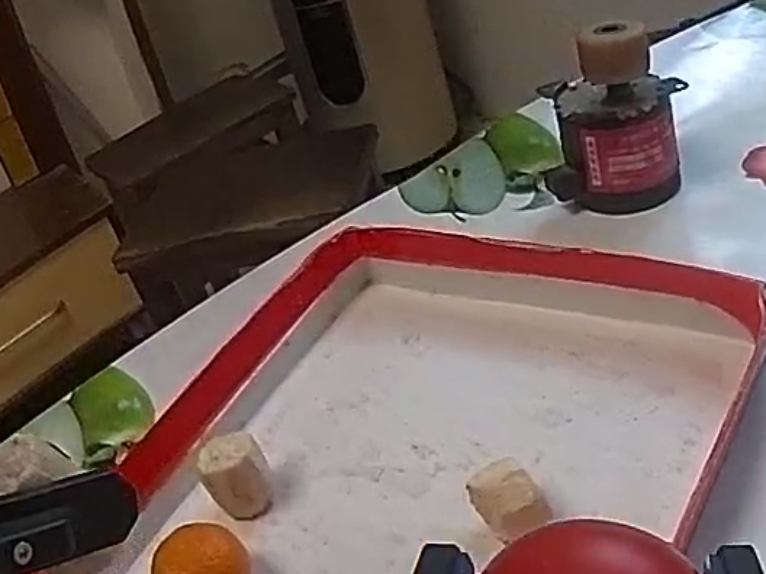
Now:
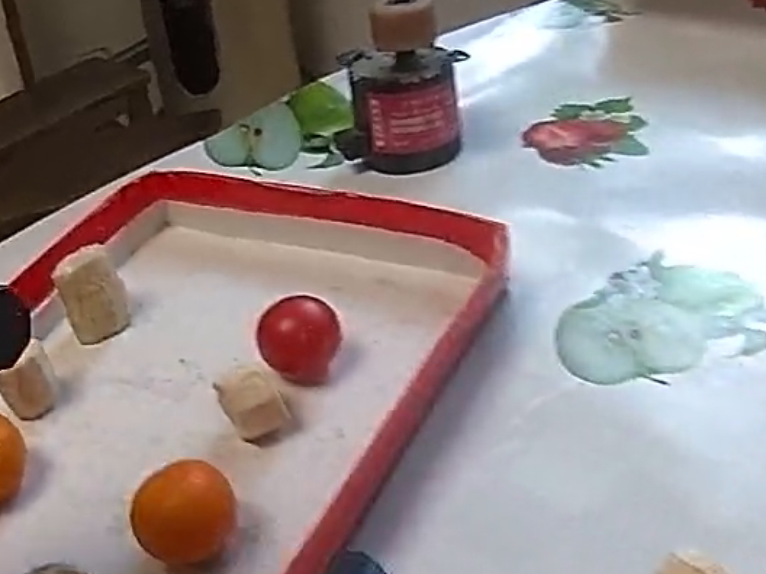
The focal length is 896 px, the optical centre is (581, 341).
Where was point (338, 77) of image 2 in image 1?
[539, 109]
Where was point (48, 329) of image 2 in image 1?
[252, 411]
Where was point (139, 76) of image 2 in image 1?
[283, 91]
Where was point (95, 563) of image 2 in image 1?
out of view
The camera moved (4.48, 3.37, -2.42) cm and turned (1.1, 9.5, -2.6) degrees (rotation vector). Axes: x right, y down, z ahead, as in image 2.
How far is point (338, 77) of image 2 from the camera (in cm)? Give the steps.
In image 1: (539, 109)
Lens distortion: too large to triangulate
Depth by eye ≈ 51.3 cm
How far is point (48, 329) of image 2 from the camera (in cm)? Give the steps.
In image 1: (252, 411)
Lens distortion: too large to triangulate
Depth by eye ≈ 35.7 cm
